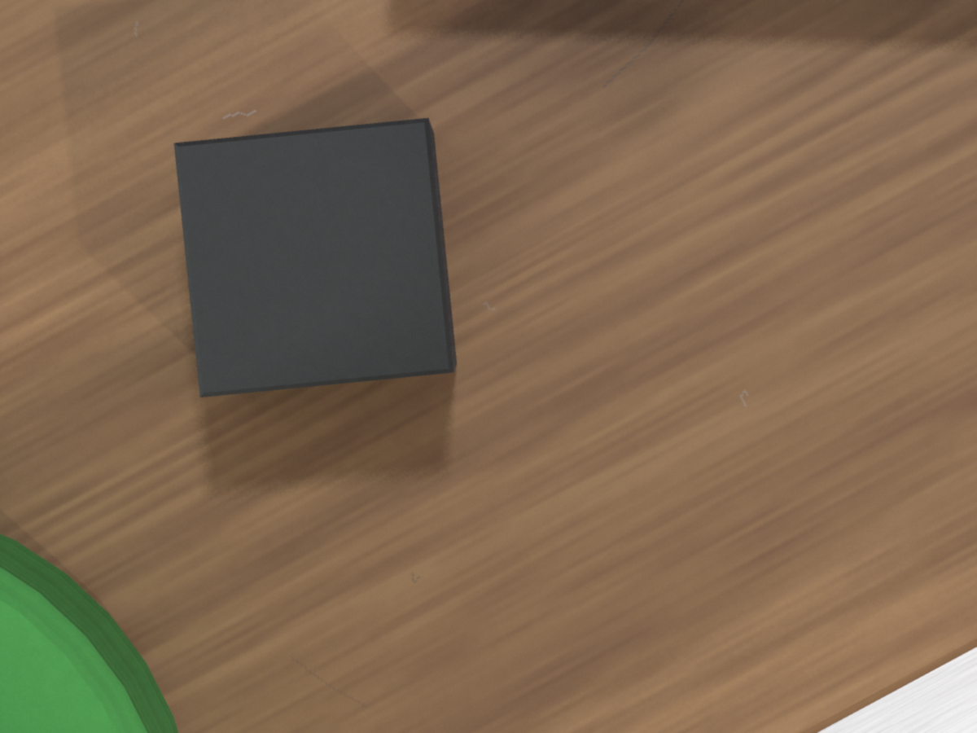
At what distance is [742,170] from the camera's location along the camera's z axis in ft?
1.453

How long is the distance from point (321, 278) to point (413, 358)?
21 millimetres

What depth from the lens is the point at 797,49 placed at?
44.2 centimetres

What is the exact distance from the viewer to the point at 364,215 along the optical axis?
0.399 m

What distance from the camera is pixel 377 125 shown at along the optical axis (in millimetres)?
399

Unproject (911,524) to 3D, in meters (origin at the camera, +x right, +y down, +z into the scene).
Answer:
(0.081, 0.030, 0.445)

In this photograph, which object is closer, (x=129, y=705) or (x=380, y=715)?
(x=129, y=705)

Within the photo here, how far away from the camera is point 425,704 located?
0.446m

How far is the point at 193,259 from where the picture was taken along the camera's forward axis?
0.400 meters

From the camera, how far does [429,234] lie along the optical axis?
399 millimetres

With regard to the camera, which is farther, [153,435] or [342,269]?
[153,435]

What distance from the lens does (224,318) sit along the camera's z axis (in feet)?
1.312

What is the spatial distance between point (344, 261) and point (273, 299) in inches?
0.54

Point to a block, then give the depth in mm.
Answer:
(316, 257), 400 mm

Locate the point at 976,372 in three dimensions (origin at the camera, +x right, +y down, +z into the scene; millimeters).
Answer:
(93, 1, 444)

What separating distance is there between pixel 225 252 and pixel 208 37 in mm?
61

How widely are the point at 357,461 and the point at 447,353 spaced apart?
52 mm
